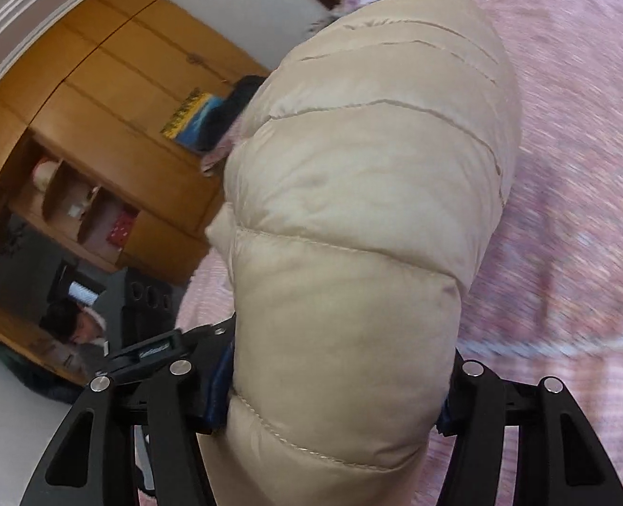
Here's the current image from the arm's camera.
Input: Along the viewing direction, how far away is pixel <529, 96>? I need it in inches.
Output: Approximately 7.8 inches
Input: What is the depth value of pixel <494, 435>? I need it in inches.
Output: Approximately 2.0 inches
Input: Could you estimate how far pixel <404, 267> is from the camera? I need it in inches.
Output: Approximately 2.7 inches
Input: Compare the depth of pixel <135, 353> and pixel <206, 179>. Which is farther?
Output: Pixel <206, 179>
Input: Which is further into the scene, pixel <367, 295> or pixel <74, 225>?
Output: Pixel <74, 225>
